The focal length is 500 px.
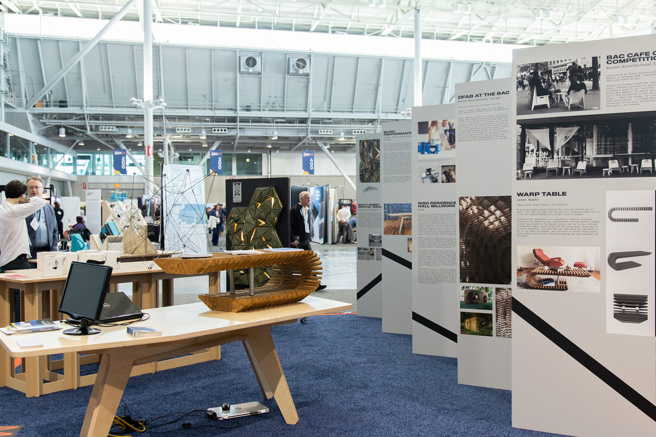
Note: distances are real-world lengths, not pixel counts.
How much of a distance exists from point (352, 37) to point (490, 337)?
1699cm

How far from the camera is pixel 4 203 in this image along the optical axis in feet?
15.3

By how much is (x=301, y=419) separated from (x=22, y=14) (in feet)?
63.7

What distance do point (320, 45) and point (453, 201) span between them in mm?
15624

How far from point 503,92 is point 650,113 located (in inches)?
40.8

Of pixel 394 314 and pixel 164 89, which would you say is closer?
pixel 394 314

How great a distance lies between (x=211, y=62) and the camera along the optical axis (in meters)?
18.3

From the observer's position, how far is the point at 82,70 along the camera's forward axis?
18.0 m

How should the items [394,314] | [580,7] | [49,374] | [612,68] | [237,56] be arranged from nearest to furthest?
1. [612,68]
2. [49,374]
3. [394,314]
4. [580,7]
5. [237,56]

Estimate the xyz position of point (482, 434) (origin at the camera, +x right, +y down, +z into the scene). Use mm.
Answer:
(866, 1205, 2761)

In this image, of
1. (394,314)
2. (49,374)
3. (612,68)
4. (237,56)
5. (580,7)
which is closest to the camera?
(612,68)

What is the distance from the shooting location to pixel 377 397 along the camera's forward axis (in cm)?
334

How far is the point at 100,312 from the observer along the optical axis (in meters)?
2.34

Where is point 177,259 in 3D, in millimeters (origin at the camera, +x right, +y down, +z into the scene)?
(-785, 216, 2661)

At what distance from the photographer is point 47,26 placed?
17.7m

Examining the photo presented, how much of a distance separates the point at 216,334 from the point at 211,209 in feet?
43.3

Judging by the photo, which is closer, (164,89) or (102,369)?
(102,369)

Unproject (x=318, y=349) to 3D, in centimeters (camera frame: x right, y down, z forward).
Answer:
(-8, 119, 457)

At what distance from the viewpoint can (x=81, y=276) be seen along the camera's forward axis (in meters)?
2.50

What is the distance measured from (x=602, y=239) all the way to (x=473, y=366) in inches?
55.8

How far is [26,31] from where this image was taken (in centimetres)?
1746

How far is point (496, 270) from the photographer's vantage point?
11.4 feet

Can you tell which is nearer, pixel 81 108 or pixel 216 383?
pixel 216 383
